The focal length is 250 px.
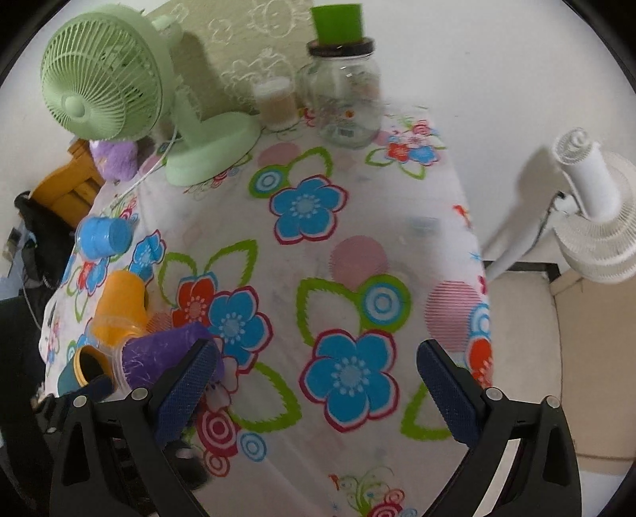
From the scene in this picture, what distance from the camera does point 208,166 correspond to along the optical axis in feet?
0.989

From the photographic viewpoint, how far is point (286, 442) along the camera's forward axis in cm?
16.3

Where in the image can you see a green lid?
[338, 25]

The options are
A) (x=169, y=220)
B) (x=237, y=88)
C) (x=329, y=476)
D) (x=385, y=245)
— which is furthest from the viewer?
(x=237, y=88)

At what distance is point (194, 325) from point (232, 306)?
5.3 cm

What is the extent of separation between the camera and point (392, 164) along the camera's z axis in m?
0.262

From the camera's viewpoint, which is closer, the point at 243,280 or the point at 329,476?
the point at 329,476

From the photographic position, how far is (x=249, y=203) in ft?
0.885

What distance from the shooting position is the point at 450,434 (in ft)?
0.472

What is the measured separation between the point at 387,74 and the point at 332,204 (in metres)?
0.264

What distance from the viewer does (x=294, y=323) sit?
0.672 feet

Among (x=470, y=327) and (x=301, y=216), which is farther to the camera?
(x=301, y=216)

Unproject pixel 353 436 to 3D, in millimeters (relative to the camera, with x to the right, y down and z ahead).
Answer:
(30, 128, 159)

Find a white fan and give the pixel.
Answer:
(592, 214)

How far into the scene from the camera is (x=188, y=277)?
0.795 feet

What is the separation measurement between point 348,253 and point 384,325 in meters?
0.074

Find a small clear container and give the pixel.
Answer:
(276, 101)

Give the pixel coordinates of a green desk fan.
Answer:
(119, 92)

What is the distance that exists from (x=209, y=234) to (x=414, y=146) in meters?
0.279

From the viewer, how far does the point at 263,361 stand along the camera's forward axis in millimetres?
195

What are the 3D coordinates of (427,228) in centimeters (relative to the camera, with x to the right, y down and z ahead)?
(11.0, -4.3, 22.1)
